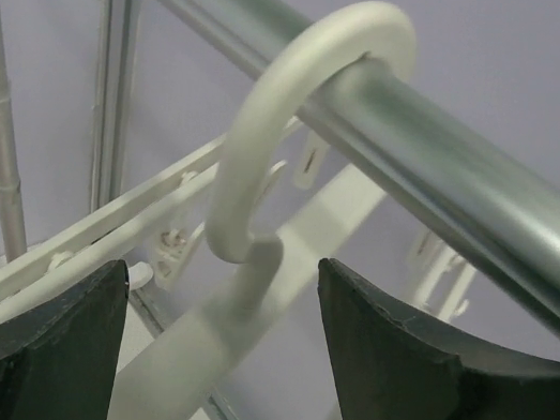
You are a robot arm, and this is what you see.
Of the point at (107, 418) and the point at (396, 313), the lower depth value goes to the point at (396, 313).
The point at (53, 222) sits 690 mm from the camera.
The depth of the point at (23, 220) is 463 mm.
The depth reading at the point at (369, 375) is 99 mm.
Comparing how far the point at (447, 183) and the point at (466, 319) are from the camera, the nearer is the point at (447, 183).
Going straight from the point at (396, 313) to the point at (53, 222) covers 702 mm.
